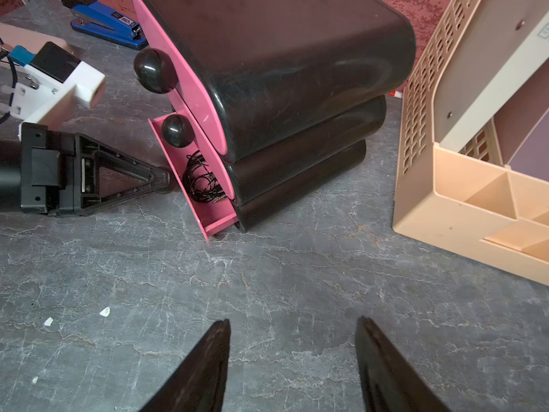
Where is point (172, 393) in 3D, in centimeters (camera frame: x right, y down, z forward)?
(-2.7, 4.7, 6.5)

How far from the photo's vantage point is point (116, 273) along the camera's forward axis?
264 millimetres

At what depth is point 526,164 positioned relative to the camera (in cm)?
24.6

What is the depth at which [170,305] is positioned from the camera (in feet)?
0.821

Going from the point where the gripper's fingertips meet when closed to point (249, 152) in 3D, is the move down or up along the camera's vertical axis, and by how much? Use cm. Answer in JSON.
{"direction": "up", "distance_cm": 8.5}

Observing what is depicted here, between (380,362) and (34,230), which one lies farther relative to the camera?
(34,230)

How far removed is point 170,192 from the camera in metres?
0.314

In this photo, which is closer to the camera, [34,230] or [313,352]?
[313,352]

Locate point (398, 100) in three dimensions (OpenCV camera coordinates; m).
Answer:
(0.247, -0.195, 0.438)

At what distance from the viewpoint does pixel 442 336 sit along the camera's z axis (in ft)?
0.798

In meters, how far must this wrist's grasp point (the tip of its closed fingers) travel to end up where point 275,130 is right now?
0.122

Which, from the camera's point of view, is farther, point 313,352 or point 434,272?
point 434,272

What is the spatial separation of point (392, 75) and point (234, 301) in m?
0.263

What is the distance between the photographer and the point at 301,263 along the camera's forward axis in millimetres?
277

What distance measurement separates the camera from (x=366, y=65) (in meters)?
0.183

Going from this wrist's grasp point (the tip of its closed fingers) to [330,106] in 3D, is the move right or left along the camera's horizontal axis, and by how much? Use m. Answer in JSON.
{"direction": "right", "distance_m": 0.039}

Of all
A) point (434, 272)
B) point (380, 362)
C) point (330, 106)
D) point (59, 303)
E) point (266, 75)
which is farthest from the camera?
point (434, 272)

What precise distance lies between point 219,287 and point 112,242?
0.134 metres

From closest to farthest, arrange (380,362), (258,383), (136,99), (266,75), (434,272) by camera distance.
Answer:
(380,362), (266,75), (258,383), (434,272), (136,99)

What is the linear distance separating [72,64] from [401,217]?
37.6cm

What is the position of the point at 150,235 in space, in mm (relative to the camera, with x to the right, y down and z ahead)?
(-146, 32, 286)

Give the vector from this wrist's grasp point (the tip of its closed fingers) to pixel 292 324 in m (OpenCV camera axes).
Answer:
(0.012, 0.067, 0.149)

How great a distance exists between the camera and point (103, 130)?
1.178 feet

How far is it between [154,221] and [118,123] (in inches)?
7.02

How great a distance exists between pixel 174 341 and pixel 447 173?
0.347 metres

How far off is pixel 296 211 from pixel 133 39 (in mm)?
447

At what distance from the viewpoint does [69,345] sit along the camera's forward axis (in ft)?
0.756
